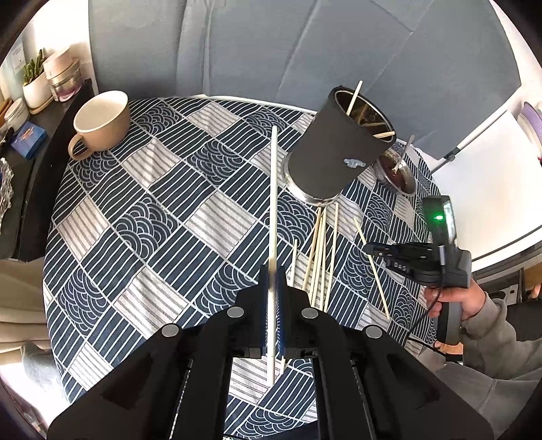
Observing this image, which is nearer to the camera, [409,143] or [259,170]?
[259,170]

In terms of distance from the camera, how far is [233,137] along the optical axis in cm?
34.2

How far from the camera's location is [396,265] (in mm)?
227

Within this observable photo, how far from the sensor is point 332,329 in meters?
0.064

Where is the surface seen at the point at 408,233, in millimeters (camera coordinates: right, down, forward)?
(318, 30, 402)

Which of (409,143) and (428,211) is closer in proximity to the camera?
(428,211)

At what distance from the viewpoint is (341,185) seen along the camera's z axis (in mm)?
303

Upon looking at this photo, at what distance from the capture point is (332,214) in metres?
0.347

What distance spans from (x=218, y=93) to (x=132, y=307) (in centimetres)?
40.3

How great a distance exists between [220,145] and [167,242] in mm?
183

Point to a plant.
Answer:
(41, 85)

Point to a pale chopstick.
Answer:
[273, 203]

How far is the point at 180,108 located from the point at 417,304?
2.063 feet

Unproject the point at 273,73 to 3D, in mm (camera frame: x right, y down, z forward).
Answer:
(6, -285, 331)

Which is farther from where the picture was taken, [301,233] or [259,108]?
[259,108]

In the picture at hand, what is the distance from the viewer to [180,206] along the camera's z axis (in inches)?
10.52

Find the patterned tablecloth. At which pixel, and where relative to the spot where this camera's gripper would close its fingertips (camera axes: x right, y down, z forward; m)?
(142, 217), offset (-0.170, -0.039, 0.112)

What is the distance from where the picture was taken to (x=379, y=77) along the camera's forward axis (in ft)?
1.094

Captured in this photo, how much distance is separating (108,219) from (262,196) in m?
0.229

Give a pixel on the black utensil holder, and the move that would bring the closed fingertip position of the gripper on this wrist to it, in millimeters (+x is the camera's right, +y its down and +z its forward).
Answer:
[342,149], offset (89, -122, 103)

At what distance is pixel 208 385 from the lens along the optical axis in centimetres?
4.1

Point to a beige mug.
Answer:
[102,122]
